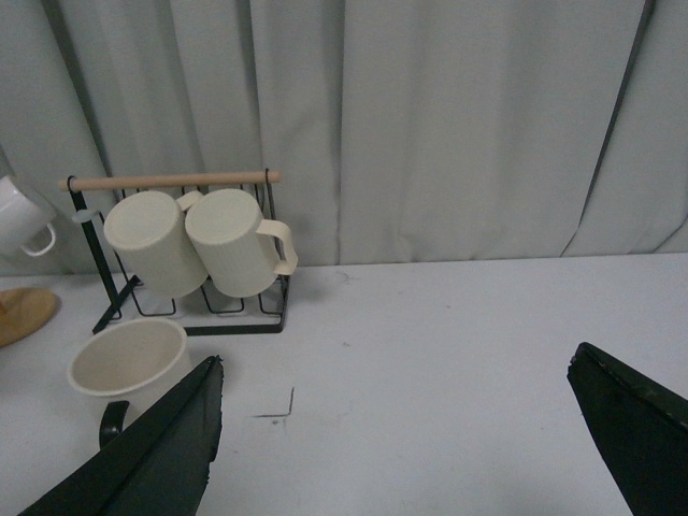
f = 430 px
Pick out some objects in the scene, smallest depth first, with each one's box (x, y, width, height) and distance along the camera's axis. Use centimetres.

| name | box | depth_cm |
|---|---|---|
| white mug | [68, 317, 124, 108] | 41.2 |
| white mug | [104, 191, 105, 107] | 41.3 |
| white mug | [185, 189, 113, 109] | 42.3 |
| white mug | [0, 176, 56, 81] | 45.8 |
| black metal dish rack | [62, 169, 228, 167] | 46.7 |
| gray curtain | [0, 0, 688, 274] | 49.9 |
| round wooden board | [0, 288, 58, 59] | 54.2 |

